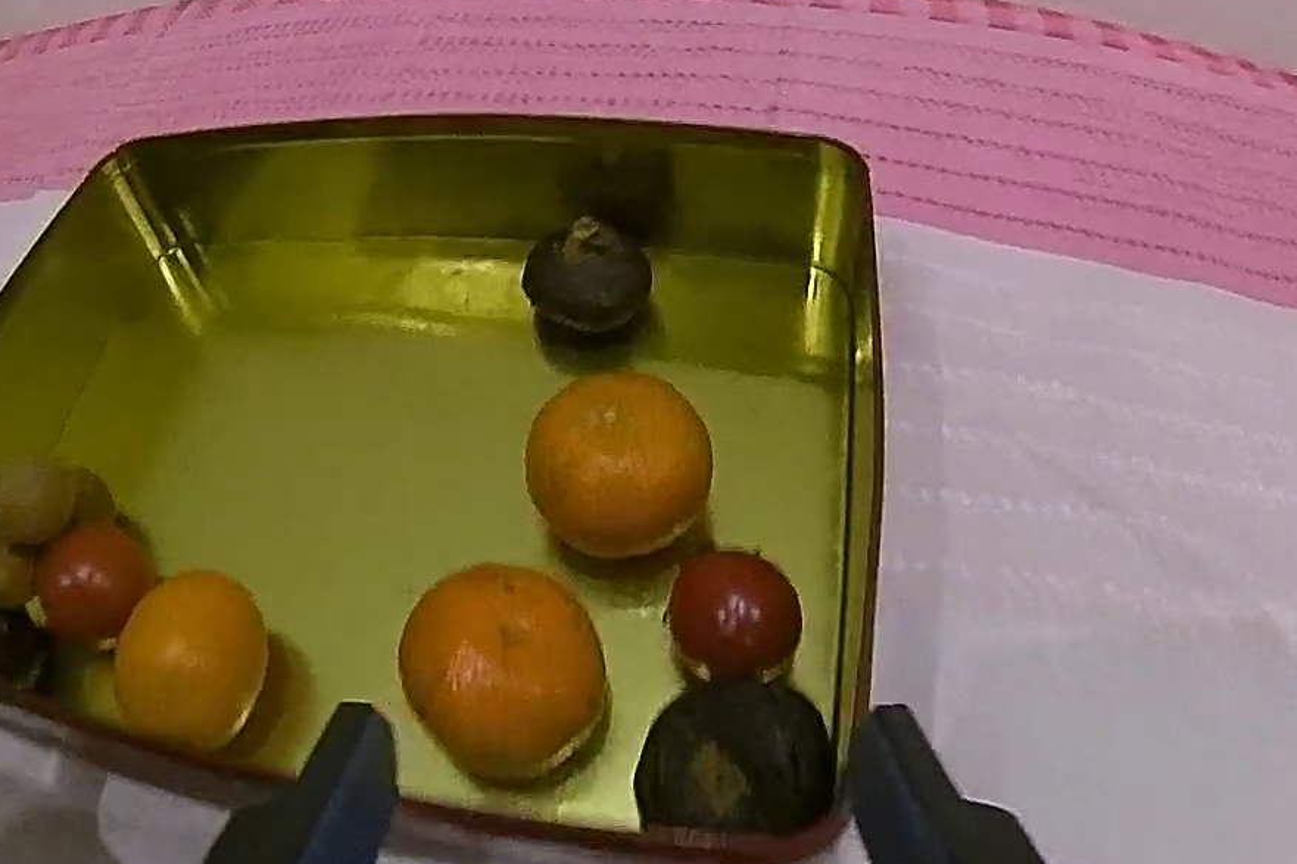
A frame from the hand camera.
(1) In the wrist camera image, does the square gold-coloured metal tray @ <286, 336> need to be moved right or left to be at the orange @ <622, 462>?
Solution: right
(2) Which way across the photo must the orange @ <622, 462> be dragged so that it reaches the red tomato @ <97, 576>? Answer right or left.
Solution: left
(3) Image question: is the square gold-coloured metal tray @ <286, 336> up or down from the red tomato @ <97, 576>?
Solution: up
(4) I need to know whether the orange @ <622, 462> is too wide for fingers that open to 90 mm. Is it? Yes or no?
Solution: no
